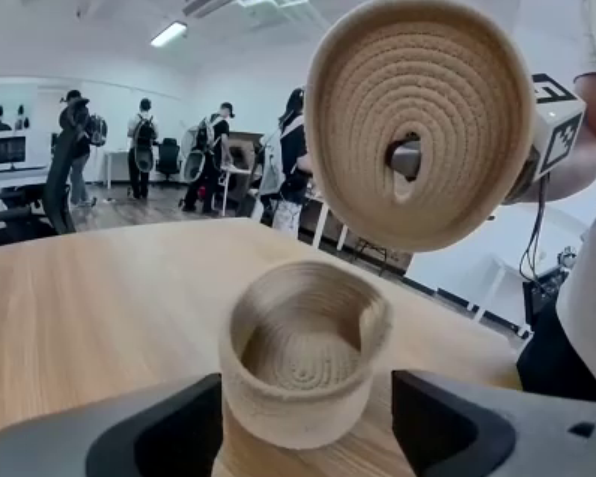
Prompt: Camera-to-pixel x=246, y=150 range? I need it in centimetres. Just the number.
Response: 410

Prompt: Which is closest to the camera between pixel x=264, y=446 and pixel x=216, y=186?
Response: pixel x=264, y=446

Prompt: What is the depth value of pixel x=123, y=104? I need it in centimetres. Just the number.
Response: 369

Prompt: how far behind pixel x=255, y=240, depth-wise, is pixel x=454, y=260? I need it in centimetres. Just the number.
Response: 177

